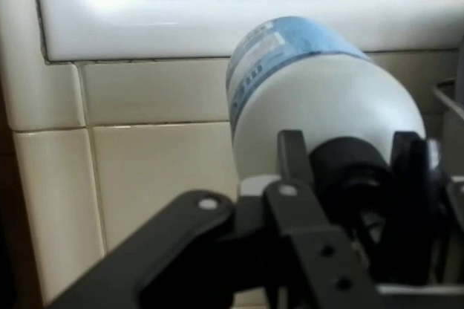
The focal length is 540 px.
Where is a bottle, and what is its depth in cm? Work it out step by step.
Position in the image: (307, 85)
Edge pixels: (228, 101), (399, 83)
Size in pixels = sqrt((399 - 228)**2 + (101 - 83)**2) = 172 px
Real size ~ 6.2 cm
Depth = focal length * real size / size in pixels = 540 * 6.2 / 172 = 19.5 cm
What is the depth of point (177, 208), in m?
0.12
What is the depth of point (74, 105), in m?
0.36
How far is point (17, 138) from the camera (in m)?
0.37
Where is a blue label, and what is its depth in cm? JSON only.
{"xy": [291, 38], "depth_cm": 20.9}
